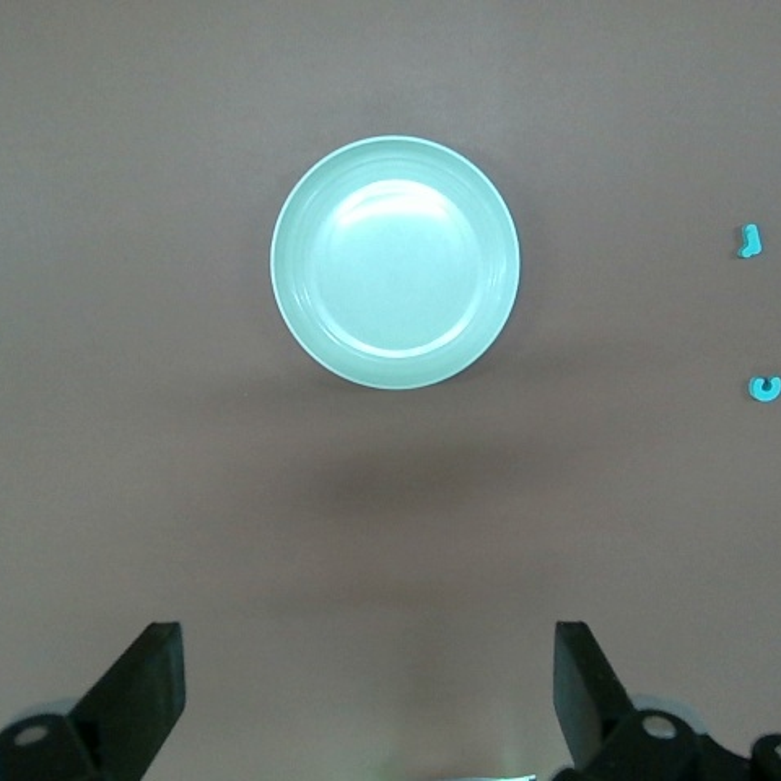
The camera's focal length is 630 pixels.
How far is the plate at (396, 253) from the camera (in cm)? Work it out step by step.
Actual size ≈ 19.6 cm
Opposite edges: (394, 137), (394, 388)
Apparent size = 388 − 137 = 251 px
Depth = focal length × actual size / apparent size = 630 × 19.6 / 251 = 49.2 cm
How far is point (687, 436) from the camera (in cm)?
55.9
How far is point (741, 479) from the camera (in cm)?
57.0
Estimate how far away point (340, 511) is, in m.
0.574
